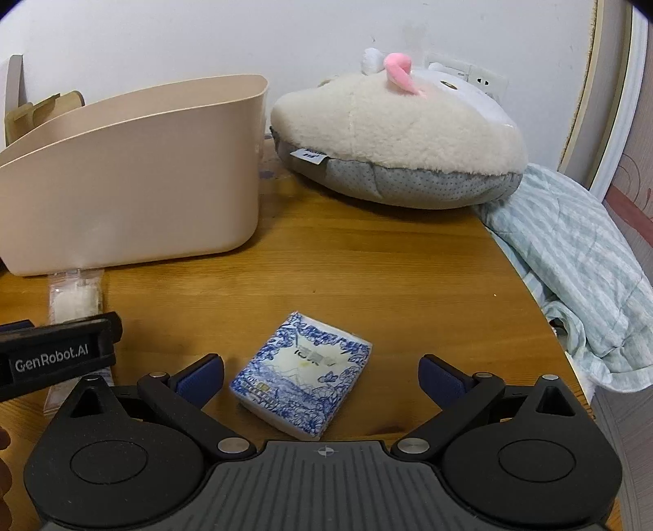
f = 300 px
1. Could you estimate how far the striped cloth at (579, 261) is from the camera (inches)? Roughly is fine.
Approx. 10 in
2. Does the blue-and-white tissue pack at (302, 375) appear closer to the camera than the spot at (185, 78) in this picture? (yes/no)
Yes
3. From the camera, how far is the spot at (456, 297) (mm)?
Approx. 215 mm
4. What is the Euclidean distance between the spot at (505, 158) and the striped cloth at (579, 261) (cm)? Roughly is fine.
Approx. 16 cm
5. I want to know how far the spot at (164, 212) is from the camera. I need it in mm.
Approx. 178 mm
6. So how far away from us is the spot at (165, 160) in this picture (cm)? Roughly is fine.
Approx. 15 cm
